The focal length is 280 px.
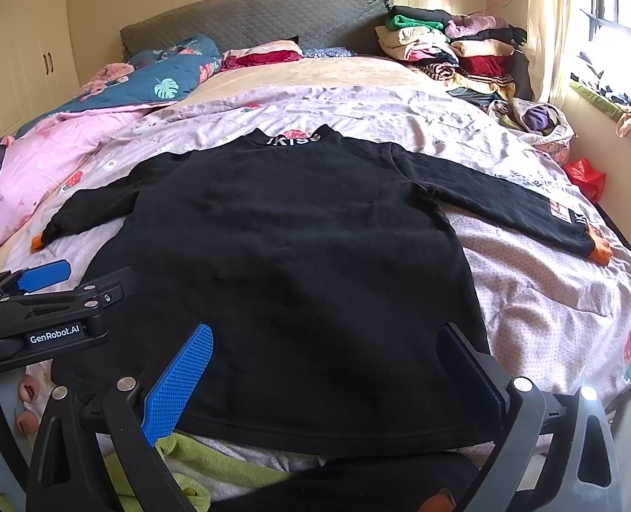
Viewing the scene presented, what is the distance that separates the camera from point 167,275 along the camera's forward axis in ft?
0.825

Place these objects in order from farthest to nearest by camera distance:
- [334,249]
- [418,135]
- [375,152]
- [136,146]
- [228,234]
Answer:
[136,146], [418,135], [375,152], [228,234], [334,249]

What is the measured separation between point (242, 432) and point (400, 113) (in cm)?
67.7

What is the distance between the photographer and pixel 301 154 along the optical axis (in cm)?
41.3

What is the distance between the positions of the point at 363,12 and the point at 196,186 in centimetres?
202.0

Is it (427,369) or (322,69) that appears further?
(322,69)

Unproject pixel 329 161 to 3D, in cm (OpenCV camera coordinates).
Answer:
(2.1, -14.2, 39.8)

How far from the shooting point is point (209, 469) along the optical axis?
0.152m

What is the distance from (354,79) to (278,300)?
1035 millimetres

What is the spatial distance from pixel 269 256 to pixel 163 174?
0.287 m

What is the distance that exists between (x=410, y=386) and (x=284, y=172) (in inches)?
12.46

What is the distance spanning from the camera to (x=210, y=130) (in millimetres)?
542

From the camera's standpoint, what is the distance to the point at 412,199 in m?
0.319

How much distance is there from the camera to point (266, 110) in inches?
24.17

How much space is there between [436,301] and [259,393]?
16.3 centimetres

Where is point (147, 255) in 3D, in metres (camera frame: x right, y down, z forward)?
(-0.189, 0.001, 0.270)

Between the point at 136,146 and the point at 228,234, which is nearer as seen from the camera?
the point at 228,234

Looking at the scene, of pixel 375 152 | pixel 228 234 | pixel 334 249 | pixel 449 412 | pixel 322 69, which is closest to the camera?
pixel 449 412

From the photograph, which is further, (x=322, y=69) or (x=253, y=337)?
(x=322, y=69)

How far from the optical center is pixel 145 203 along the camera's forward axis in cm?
32.6

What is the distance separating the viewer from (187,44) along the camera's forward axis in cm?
128.3

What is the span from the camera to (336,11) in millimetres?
1400

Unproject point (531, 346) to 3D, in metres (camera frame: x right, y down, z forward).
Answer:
(0.194, 0.084, 0.183)
